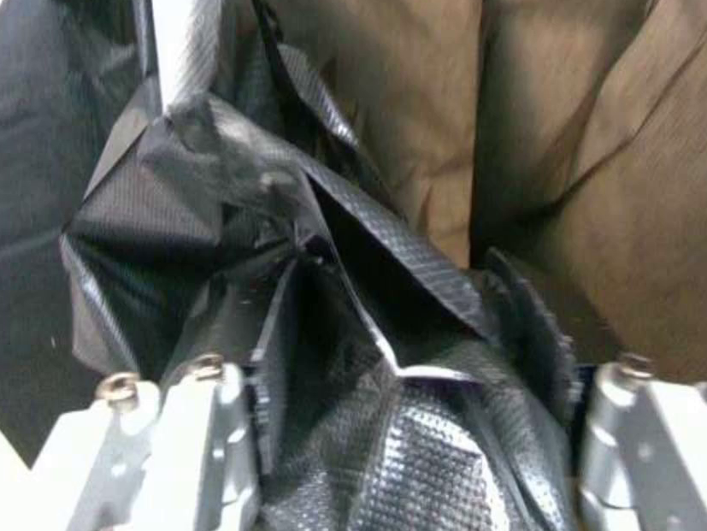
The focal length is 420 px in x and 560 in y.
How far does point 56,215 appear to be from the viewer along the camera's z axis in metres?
0.187

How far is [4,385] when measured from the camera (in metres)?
0.190

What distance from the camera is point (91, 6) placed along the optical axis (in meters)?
0.178

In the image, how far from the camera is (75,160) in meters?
0.186

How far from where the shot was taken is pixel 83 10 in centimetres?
17.6

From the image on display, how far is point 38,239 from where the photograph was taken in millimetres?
186

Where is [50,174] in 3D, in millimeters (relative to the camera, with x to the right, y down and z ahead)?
(-132, -30, 183)

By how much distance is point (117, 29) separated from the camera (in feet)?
0.605

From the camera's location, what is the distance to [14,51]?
0.170 m

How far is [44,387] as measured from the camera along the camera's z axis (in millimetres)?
198

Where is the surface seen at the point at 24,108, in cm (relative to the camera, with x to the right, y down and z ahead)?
(-13.7, -4.9, 17.5)

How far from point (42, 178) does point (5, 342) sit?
58 millimetres

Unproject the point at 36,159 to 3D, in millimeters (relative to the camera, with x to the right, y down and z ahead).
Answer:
(-136, -34, 180)
